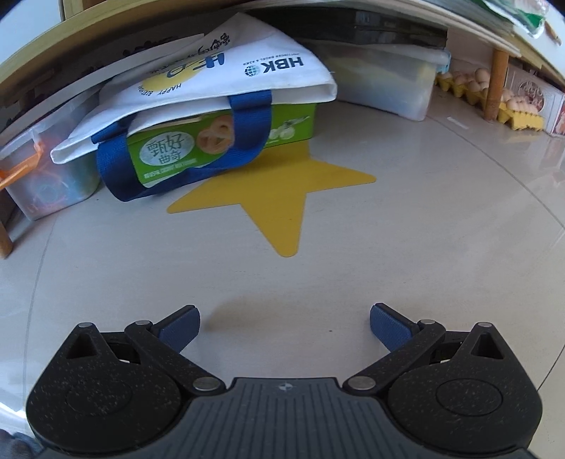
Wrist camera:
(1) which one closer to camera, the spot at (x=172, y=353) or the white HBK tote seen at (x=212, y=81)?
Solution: spot at (x=172, y=353)
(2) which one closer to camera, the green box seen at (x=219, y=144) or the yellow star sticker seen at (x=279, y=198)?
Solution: yellow star sticker
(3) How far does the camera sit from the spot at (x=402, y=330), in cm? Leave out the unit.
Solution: 9.2
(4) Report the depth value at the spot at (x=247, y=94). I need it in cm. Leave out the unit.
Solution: 17.2
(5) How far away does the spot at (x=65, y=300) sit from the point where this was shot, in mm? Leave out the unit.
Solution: 155
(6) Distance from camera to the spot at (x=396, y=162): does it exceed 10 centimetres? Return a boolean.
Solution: True
